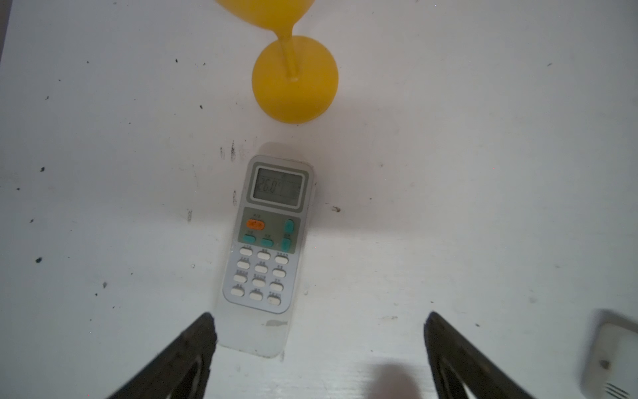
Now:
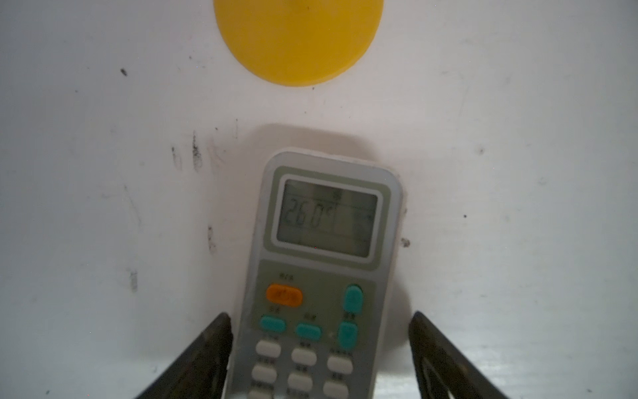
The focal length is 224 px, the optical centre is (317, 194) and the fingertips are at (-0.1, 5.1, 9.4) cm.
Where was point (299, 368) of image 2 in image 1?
[261, 262]
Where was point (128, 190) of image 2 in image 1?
[194, 167]
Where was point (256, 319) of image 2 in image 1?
[240, 236]
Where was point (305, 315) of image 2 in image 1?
[265, 234]
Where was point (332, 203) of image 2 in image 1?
[281, 180]
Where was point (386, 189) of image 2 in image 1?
[307, 173]
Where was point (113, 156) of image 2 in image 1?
[189, 149]
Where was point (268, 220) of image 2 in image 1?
[249, 188]
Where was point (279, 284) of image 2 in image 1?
[253, 219]
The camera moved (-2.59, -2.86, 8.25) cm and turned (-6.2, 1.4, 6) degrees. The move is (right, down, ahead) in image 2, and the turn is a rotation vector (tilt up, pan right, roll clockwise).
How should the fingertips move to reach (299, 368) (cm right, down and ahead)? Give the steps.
In image 1: (261, 262)
Lens distortion: small
Without the rotation = (261, 262) rotated by (6.2, -1.4, -6) degrees = (263, 242)
Shift in y = 242 - 368 = -126 px
Pixels from centre = 242 - 194 = 48 px
Depth = (focal length × move down - pixels from centre × move ahead) / shift = (224 × (-2.86) - 48 × 8.25) / (-126) = (-640.64 - 396) / (-126) = -1036.64 / (-126) = 8.2 cm
Right of the camera ≈ -0.7 cm
Down from the camera ≈ 6.0 cm
From the fingertips = (right, down, depth) - fingertips = (-0.7, 6.0, 8.2) - (-0.1, 5.1, 9.4) = (-0.6, 0.9, -1.2) cm
Would the fingertips close on that exact spot? yes
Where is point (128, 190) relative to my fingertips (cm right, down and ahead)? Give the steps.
In image 1: (194, 167)
Lens distortion: small
Without the rotation = (194, 167) rotated by (6.2, -1.4, -6) degrees = (181, 155)
Shift in x = 181 - 128 = 53 px
Pixels from centre = 181 - 317 = -136 px
Depth = (focal length × move right - pixels from centre × move ahead) / shift = (224 × (-2.59) - (-136) × 8.25) / 53 = (-580.16 - (-1122)) / 53 = 541.84 / 53 = 10.2 cm
Right of the camera = (x - centre x) × depth / focal length = (128 - 317) × 10.2 / 224 = -8.6 cm
Down from the camera = (y - centre y) × depth / focal length = (190 - 194) × 10.2 / 224 = -0.2 cm
From the fingertips = (right, down, depth) - fingertips = (-8.6, -0.2, 10.2) - (-0.1, 5.1, 9.4) = (-8.5, -5.3, 0.8) cm
Would the fingertips close on that exact spot? no
